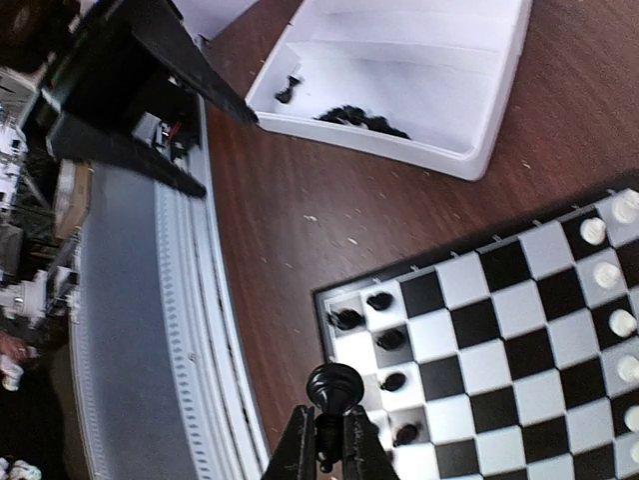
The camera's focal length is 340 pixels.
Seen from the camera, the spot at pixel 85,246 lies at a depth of 65 cm.
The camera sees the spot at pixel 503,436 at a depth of 18 cm.
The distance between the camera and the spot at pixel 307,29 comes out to 38 cm.
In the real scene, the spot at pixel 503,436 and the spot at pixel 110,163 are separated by 28 cm, point to point.
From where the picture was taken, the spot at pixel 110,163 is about 13 cm away.
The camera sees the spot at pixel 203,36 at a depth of 60 cm.
